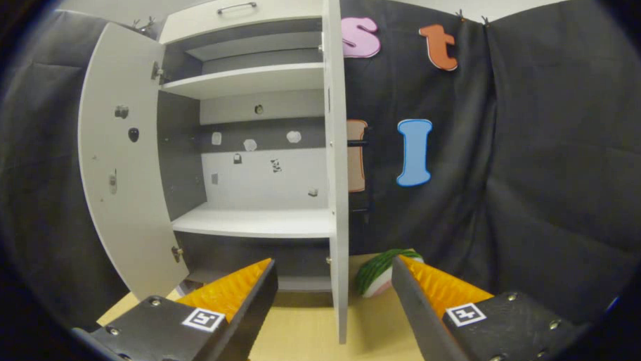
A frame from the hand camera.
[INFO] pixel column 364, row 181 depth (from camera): 916 mm
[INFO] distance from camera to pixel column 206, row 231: 552 mm
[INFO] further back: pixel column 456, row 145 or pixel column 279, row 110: pixel column 456, row 145
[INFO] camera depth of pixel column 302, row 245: 822 mm
